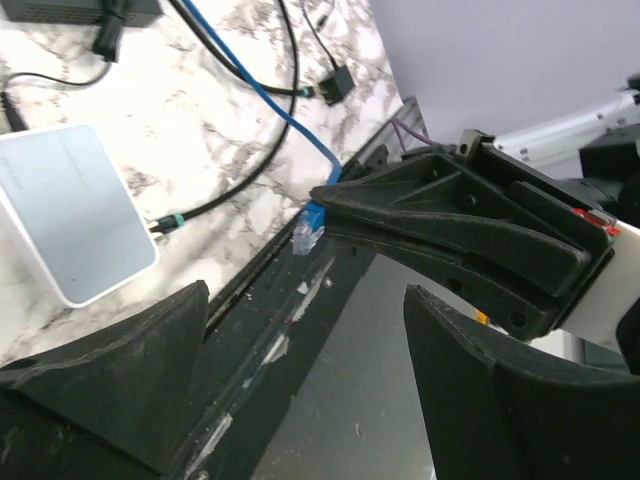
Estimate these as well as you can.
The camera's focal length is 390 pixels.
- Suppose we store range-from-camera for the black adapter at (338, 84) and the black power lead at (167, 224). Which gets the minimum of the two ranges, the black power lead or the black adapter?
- the black power lead
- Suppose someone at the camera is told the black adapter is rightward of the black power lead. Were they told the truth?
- yes
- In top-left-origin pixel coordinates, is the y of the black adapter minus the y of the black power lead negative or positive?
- negative
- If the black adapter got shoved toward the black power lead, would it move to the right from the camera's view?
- no
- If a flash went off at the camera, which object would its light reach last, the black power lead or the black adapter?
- the black adapter
